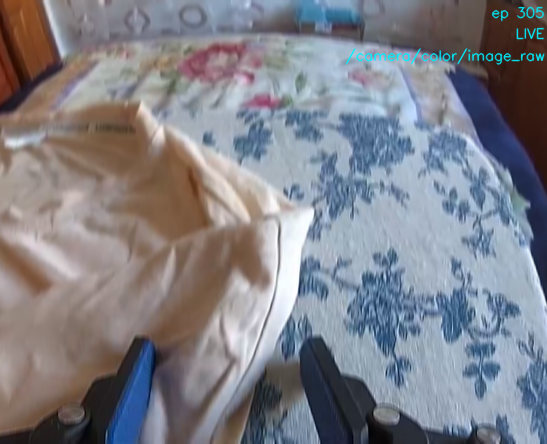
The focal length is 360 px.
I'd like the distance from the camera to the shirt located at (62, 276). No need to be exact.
14 cm.
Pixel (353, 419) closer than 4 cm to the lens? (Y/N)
N.
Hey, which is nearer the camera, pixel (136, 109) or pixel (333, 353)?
Pixel (333, 353).
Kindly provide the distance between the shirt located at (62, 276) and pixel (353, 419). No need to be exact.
13 cm.
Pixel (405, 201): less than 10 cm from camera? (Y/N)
N.
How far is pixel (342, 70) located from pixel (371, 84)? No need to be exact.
11 cm.
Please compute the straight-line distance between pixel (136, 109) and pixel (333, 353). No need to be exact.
18 cm.
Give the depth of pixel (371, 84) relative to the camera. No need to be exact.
90 cm.
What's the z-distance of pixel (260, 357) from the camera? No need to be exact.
11 cm.
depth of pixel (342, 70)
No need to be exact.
96 cm.
